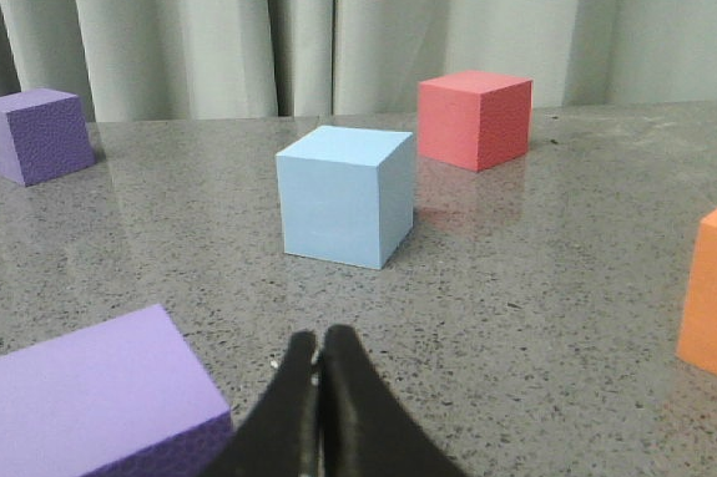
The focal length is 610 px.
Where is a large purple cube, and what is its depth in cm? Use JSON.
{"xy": [77, 415], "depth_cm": 15.5}
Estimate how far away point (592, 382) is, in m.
0.243
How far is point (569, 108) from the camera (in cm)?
60.0
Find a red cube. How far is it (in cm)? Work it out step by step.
Pixel: (475, 117)
Opposite edges: (418, 121), (530, 121)
Apparent size = 530 - 418 = 112 px
True size ≈ 8.5 cm
Depth = focal length * true size / apparent size = 610 * 8.5 / 112 = 46.3 cm
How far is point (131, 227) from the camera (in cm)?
40.2
